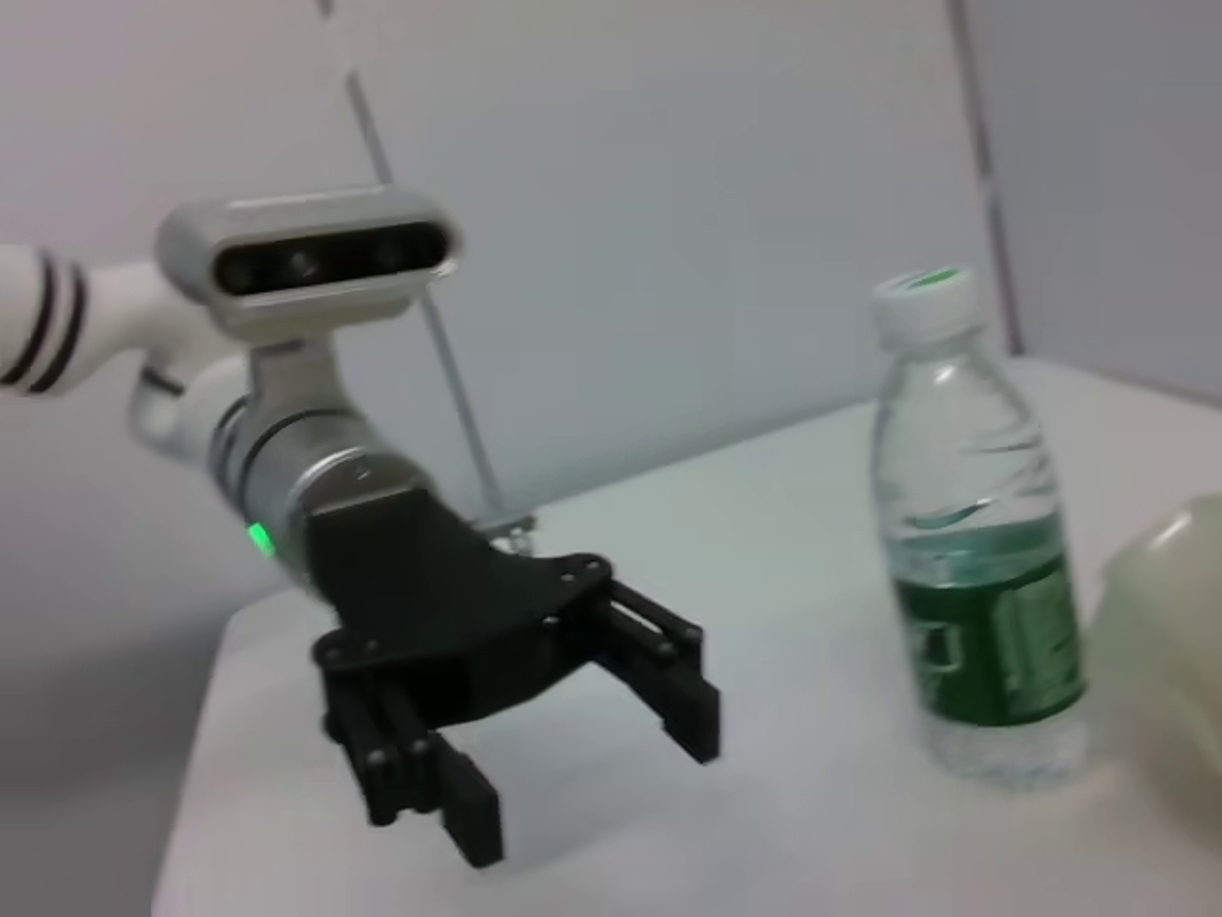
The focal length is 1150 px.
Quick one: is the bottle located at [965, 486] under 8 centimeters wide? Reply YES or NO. YES
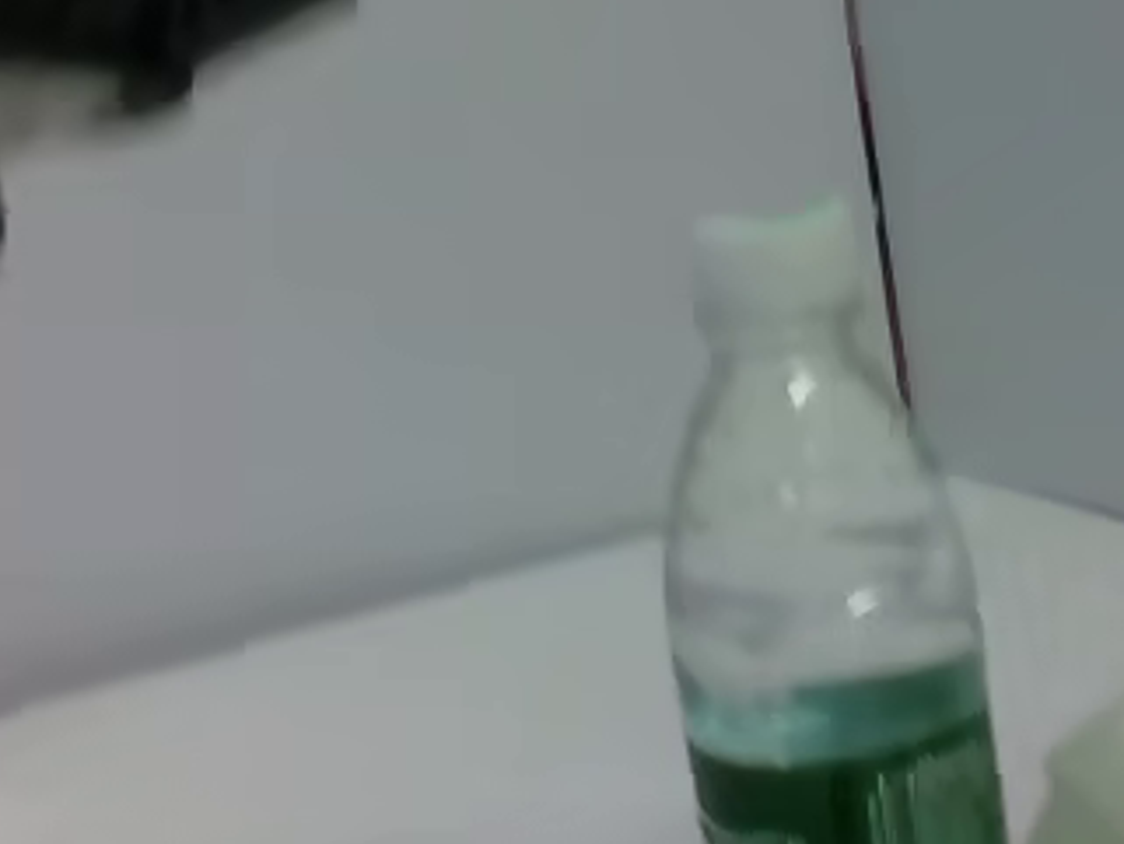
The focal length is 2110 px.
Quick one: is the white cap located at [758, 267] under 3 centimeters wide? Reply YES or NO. YES
